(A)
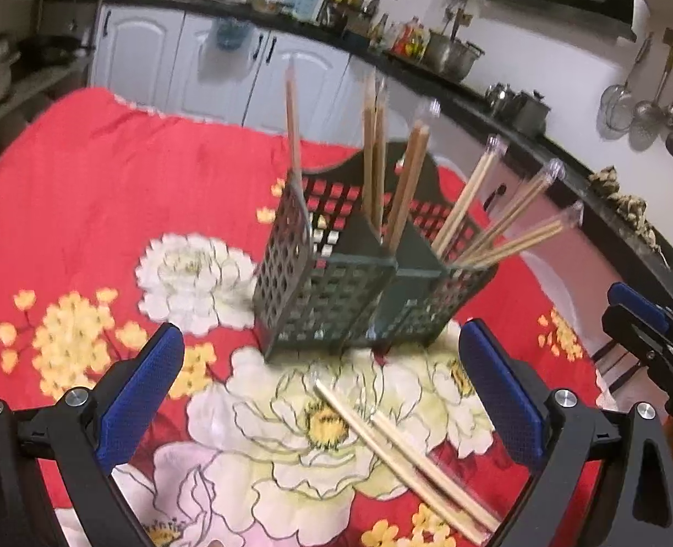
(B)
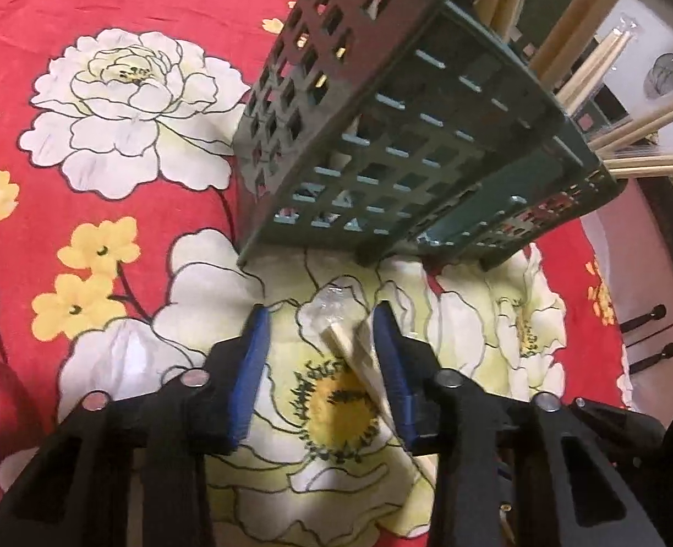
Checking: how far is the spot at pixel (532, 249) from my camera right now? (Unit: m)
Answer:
About 0.249m
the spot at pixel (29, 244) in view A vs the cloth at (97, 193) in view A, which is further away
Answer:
The cloth at (97, 193) in view A
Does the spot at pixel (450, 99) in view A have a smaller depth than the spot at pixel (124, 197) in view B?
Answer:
No
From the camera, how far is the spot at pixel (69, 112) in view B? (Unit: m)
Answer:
About 0.095m
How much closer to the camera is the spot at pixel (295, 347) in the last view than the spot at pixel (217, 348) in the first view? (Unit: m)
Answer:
0.119m
